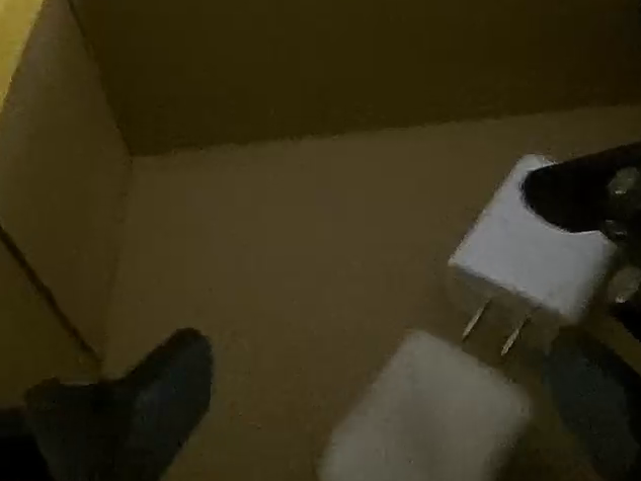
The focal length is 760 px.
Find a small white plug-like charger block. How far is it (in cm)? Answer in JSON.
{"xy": [524, 275], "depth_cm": 21.7}
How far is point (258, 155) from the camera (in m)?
0.294
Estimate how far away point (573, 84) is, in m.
0.285
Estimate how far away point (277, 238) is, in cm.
26.8
